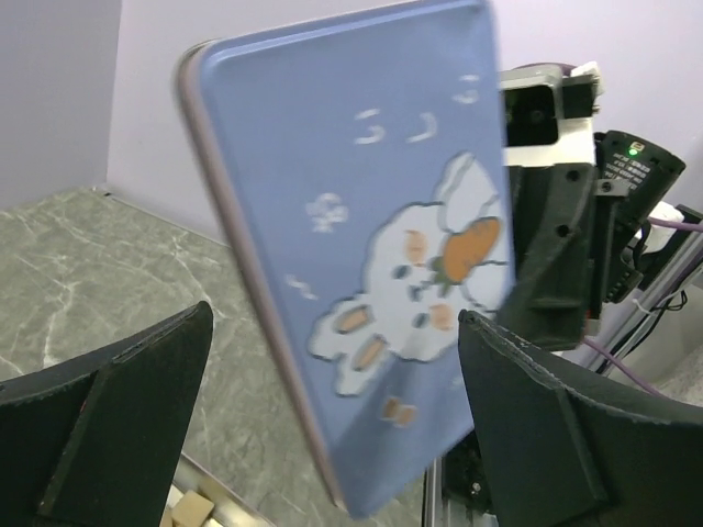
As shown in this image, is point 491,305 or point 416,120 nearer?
point 416,120

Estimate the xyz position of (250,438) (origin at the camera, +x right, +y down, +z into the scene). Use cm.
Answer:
(-10.7, 18.7, 46.5)

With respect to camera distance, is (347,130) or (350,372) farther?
(350,372)

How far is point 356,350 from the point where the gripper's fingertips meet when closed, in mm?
15

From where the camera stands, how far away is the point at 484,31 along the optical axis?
0.157 metres

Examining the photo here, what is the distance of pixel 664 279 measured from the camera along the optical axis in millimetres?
672

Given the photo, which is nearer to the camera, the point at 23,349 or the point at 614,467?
the point at 614,467

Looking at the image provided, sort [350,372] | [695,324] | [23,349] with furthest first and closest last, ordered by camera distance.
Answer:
[695,324]
[23,349]
[350,372]

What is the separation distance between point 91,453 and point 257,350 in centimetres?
51.4

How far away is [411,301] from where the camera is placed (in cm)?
16.2

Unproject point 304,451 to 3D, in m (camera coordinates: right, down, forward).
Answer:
(-0.050, 0.205, 0.474)

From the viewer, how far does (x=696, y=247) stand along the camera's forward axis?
0.633 metres

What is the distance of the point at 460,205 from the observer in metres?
0.167

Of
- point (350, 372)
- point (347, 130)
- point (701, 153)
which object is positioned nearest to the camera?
point (347, 130)

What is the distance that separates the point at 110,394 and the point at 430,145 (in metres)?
0.122

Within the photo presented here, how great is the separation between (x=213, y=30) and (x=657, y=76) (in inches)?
26.61

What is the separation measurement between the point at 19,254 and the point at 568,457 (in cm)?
70.8

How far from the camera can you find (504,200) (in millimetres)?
185

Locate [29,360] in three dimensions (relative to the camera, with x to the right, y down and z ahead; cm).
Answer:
(-34.0, 10.0, 45.1)

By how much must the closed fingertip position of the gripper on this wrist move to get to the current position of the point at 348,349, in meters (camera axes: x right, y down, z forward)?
(0.005, 0.011, 0.001)

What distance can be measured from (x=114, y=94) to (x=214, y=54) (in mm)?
820

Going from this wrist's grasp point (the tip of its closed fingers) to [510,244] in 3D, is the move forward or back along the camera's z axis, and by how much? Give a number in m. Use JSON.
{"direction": "forward", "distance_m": 0.045}

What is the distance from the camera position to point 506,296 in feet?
0.652

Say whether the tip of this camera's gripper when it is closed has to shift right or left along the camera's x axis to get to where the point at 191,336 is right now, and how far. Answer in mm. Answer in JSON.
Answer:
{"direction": "left", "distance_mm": 42}

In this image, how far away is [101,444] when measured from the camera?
0.085 meters

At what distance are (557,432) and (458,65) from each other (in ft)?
0.419

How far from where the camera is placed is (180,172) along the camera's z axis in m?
0.819
